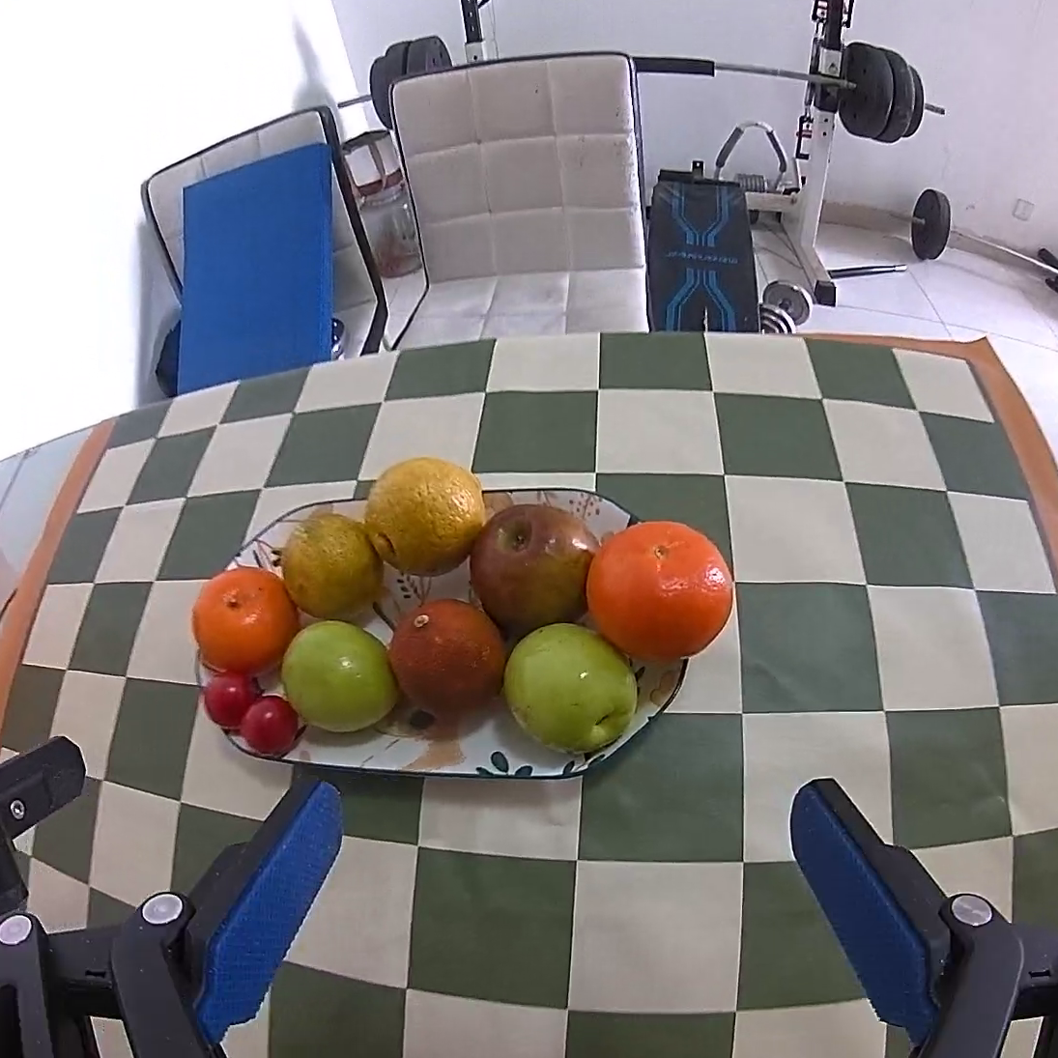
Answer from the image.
<question>On the horizontal interval spanning the centers of the yellow fruit at (x=425, y=514) and the bright orange at (x=662, y=587), which end, right or left, is the yellow fruit at (x=425, y=514) at?
Options: left | right</question>
<answer>left</answer>
<question>Sweeping upward from the bottom border of the picture, would the green apple at (x=570, y=688) be reached before the yellow fruit at (x=425, y=514)?
Options: yes | no</question>
<answer>yes</answer>
<question>Trading the positions of the bright orange at (x=662, y=587) and the yellow fruit at (x=425, y=514), which of them, the bright orange at (x=662, y=587) or the yellow fruit at (x=425, y=514), moves to the right?
Options: the yellow fruit | the bright orange</question>
<answer>the yellow fruit</answer>
